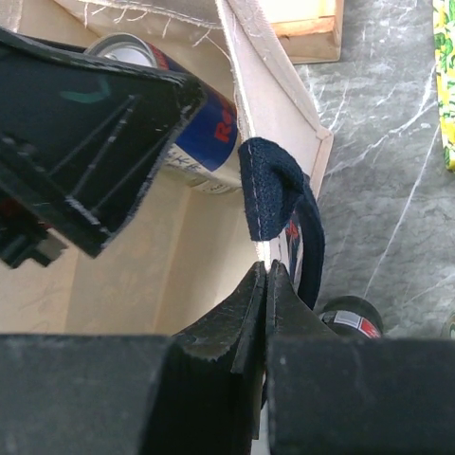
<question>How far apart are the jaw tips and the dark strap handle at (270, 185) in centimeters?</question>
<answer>3.8 cm.</answer>
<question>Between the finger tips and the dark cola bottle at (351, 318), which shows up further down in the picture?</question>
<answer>The dark cola bottle at (351, 318).</answer>
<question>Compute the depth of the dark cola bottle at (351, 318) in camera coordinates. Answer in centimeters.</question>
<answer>23.2 cm.</answer>
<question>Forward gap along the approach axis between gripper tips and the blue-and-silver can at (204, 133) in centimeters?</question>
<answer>8.5 cm.</answer>
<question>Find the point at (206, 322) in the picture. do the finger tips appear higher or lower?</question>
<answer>Higher.</answer>
